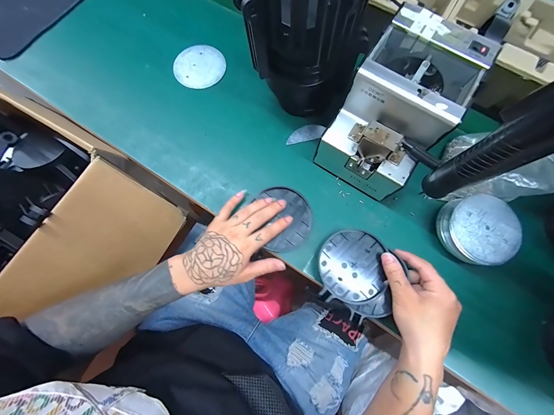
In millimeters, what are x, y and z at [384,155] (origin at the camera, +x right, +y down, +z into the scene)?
(136, -66, 313)

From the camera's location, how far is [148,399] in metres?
0.27

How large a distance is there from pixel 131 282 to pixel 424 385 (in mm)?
370

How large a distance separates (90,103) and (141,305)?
0.38 meters

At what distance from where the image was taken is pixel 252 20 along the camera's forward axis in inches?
10.19

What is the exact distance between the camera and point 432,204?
0.39 meters

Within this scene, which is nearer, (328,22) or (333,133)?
(328,22)

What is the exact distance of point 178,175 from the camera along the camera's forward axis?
1.331ft

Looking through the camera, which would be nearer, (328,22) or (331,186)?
(328,22)

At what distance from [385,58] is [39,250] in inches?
21.26

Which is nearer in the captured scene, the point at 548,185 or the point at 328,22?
the point at 328,22

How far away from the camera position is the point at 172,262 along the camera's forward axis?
33.5 cm

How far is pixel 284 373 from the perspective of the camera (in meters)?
0.45

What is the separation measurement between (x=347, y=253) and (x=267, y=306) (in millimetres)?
339

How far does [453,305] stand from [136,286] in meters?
0.39

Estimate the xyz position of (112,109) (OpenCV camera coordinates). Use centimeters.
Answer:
(-29.1, -17.3, 43.7)

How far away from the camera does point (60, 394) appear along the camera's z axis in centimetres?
21.1

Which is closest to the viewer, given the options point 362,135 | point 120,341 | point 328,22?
point 328,22

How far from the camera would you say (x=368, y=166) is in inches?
13.05

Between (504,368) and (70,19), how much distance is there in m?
0.93

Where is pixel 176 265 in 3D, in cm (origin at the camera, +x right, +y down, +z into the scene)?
(-13.6, 7.8, 33.2)

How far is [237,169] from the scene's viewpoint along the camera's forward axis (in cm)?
40.5

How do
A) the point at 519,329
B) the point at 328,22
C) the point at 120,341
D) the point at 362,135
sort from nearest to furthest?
the point at 328,22 < the point at 362,135 < the point at 519,329 < the point at 120,341
